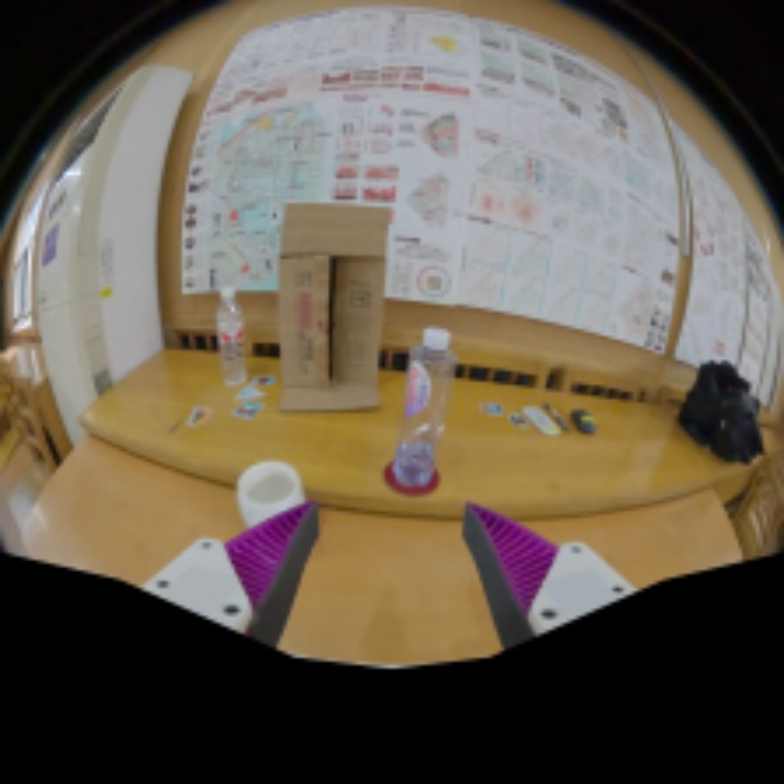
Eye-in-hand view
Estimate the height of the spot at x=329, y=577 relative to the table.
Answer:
0.0 centimetres
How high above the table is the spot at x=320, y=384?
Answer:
6.4 centimetres
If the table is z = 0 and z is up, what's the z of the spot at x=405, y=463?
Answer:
8.7 centimetres
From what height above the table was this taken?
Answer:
39.0 centimetres
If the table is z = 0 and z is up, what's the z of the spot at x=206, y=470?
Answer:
3.0 centimetres
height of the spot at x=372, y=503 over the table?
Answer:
2.9 centimetres
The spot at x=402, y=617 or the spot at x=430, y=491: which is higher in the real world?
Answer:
the spot at x=430, y=491
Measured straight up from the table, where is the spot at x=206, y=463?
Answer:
4.2 centimetres
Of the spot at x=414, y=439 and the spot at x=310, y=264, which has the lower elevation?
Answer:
the spot at x=414, y=439
